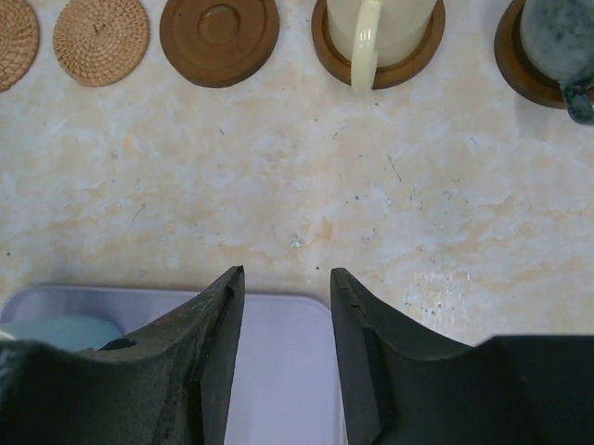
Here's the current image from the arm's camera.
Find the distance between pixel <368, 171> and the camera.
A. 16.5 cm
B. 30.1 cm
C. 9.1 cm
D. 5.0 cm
B
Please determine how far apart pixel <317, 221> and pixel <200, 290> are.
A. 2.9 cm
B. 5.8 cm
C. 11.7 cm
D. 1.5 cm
C
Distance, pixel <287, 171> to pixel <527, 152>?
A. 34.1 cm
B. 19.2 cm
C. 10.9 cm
B
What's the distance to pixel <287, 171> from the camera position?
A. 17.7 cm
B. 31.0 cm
B
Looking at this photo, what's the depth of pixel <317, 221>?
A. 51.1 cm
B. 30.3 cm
B
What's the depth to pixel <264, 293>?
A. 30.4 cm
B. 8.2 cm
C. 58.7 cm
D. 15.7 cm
A
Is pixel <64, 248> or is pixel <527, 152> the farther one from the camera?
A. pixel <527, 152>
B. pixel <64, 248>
B
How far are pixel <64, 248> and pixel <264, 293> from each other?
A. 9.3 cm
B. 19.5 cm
B
